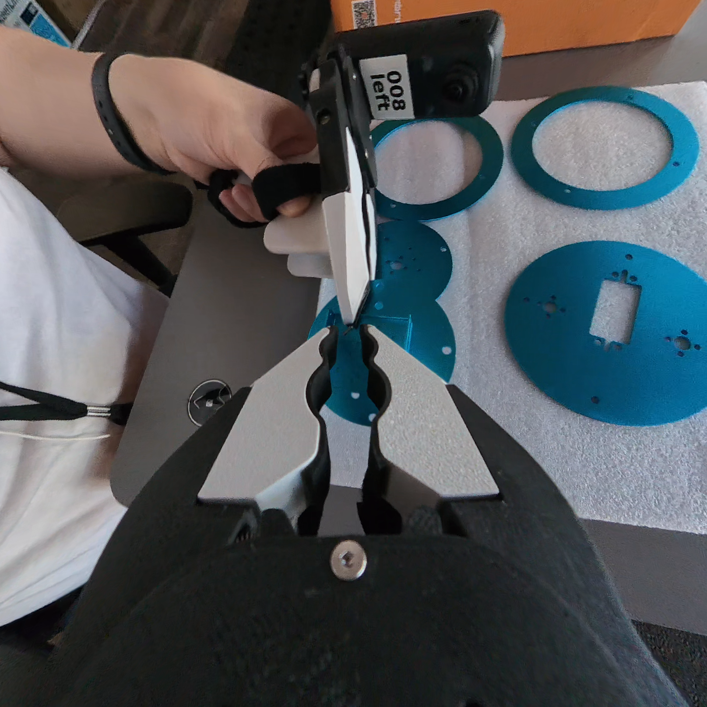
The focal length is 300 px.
Going by depth from the camera, is the rectangular cut-out at (612, 333) the nearer one relative to the grey table at (229, 306)? yes
Assess if the orange box at (535, 23) is at a larger distance from the camera than the bracket at (394, 329). yes
The white foam sheet at (589, 471) is how far from the bracket at (394, 329)? From the bracket at (394, 329) to the white foam sheet at (589, 471) it is 13.2 centimeters.
What is the Euclidean distance between the rectangular cut-out at (612, 333) and the orange box at (535, 23)? A string stretched from the rectangular cut-out at (612, 333) to the orange box at (535, 23) would measure 27.1 centimeters.
Okay, the surface at (457, 210) versus the surface at (183, 488): which one's closer to the camera? Of the surface at (183, 488) and the surface at (457, 210), the one nearer the lens is the surface at (183, 488).
camera to the white foam sheet at (589, 471) distance pls Relative to the camera, the white foam sheet at (589, 471) sits at a depth of 16.1 centimeters.
Of the surface at (308, 516) and the surface at (516, 508), which sits deeper in the scene? When the surface at (308, 516) and the surface at (516, 508) are compared by camera distance, the farther is the surface at (308, 516).
